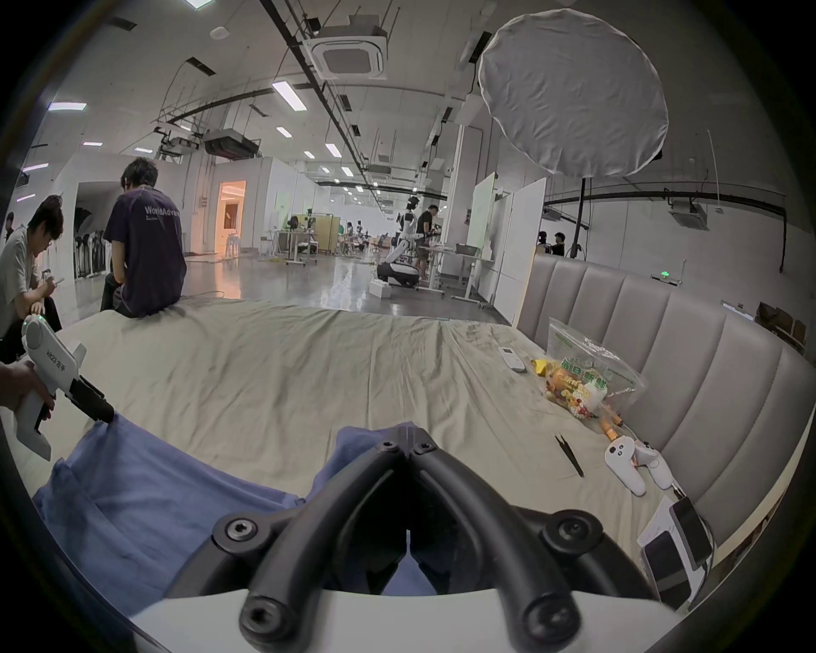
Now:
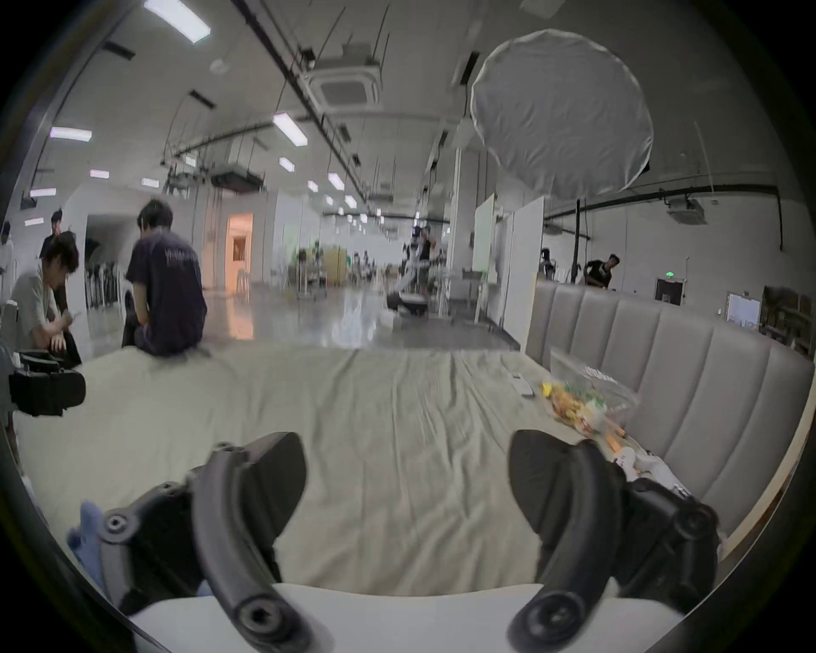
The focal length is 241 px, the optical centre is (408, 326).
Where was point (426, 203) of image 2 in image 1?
[425, 177]
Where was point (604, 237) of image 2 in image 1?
[603, 229]
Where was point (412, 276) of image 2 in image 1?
[404, 248]
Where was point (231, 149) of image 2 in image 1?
[228, 115]
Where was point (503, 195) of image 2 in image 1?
[503, 175]
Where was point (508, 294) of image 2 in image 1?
[502, 273]
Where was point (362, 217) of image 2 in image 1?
[358, 187]
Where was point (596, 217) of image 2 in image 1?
[596, 208]
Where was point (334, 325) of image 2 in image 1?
[323, 293]
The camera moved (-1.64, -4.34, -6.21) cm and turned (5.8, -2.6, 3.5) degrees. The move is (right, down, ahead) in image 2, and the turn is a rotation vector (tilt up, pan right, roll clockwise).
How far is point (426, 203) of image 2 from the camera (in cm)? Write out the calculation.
Same point in image 1: (425, 177)
Lens distortion: too large to triangulate
Depth by eye ≈ 674.2 cm
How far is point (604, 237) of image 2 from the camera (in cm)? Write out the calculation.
Same point in image 1: (603, 229)
Lens distortion: too large to triangulate
Depth by eye ≈ 550.6 cm
